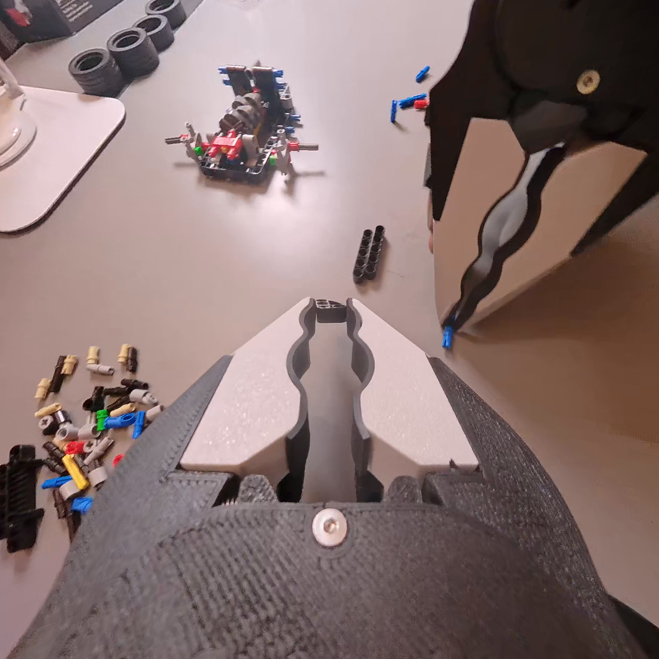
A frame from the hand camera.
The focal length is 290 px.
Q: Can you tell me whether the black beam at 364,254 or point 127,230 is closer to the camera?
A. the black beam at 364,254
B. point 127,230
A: A
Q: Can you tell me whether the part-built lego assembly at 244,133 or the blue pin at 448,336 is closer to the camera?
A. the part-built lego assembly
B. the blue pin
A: B
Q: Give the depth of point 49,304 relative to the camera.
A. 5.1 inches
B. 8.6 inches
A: B
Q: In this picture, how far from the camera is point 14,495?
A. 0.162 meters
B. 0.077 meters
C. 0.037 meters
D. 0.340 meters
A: A
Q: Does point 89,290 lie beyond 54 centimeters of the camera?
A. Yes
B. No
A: B
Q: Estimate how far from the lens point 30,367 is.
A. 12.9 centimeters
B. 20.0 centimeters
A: B
